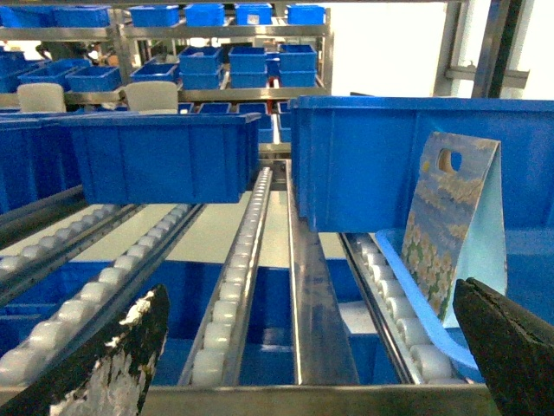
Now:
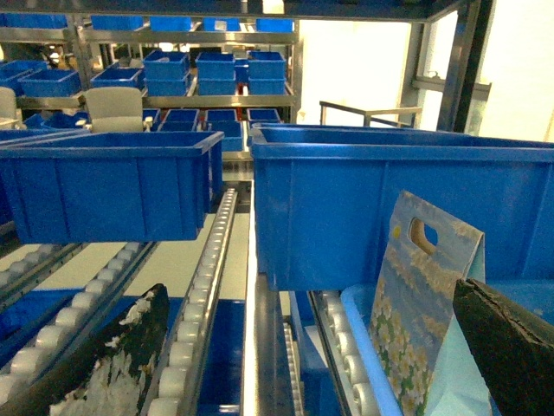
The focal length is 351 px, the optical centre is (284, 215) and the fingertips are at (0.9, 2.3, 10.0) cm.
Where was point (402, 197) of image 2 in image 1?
[431, 137]
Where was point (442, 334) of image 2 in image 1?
[464, 233]
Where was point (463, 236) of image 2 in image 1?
[483, 149]
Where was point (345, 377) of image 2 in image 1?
[379, 296]
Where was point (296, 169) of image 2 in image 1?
[336, 118]
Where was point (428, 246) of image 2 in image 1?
[453, 171]
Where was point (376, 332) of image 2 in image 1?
[407, 260]
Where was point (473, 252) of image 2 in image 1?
[490, 158]
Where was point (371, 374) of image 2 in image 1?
[407, 290]
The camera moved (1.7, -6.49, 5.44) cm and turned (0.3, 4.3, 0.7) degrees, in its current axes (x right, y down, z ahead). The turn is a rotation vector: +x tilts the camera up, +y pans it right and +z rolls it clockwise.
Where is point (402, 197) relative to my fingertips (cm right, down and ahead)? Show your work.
Same point in image 1: (431, 137)
Lens distortion: small
With the camera's turn undone = (431, 137) rotated by (-0.3, -4.3, -0.7) degrees = (400, 139)
Disparity in y = 139 − 197 = -58 px
Pixels from centre = 139 − 215 = -76 px
Depth = (focal length × move down − pixels from centre × move ahead) / disparity = (351 × (-6.49) − (-76) × 5.44) / (-58) = (-2277.99 − (-413.44)) / (-58) = -1864.55 / (-58) = 32.1 cm
Right of the camera = (x − centre x) × depth / focal length = (402 − 284) × 32.1 / 351 = 10.8 cm
Down from the camera = (y − centre y) × depth / focal length = (197 − 215) × 32.1 / 351 = -1.6 cm
From the fingertips = (right, down, depth) − fingertips = (10.8, -1.6, 32.1) − (0.9, 2.3, 10.0) = (9.9, -3.9, 22.1) cm
If I closed now, would that point be between the fingertips? no
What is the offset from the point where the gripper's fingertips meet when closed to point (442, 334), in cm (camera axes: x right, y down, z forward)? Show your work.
Same point in image 1: (464, 233)
Lens distortion: small
With the camera's turn undone = (464, 233) rotated by (-0.3, -4.3, -0.7) degrees = (432, 232)
Disparity in y = 232 − 334 = -102 px
Pixels from centre = 232 − 215 = 17 px
Depth = (focal length × move down − pixels from centre × move ahead) / disparity = (351 × (-6.49) − 17 × 5.44) / (-102) = (-2277.99 − 92.48) / (-102) = -2370.47 / (-102) = 23.2 cm
Right of the camera = (x − centre x) × depth / focal length = (442 − 284) × 23.2 / 351 = 10.4 cm
Down from the camera = (y − centre y) × depth / focal length = (334 − 215) × 23.2 / 351 = 7.9 cm
From the fingertips = (right, down, depth) − fingertips = (10.4, 7.9, 23.2) − (0.9, 2.3, 10.0) = (9.5, 5.6, 13.2) cm
If I closed now, would that point be between the fingertips? no
